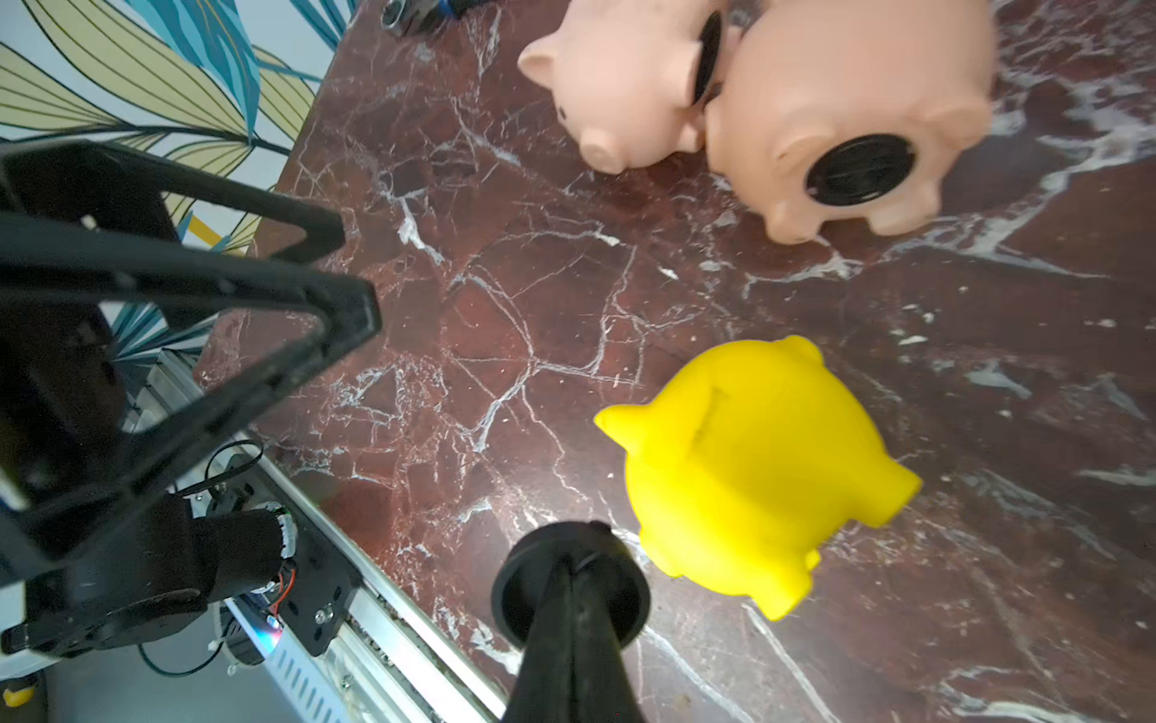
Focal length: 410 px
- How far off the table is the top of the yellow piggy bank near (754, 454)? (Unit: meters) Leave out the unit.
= 0.098
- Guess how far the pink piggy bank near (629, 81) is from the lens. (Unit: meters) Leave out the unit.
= 0.225
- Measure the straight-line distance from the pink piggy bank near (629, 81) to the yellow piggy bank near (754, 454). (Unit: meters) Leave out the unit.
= 0.194
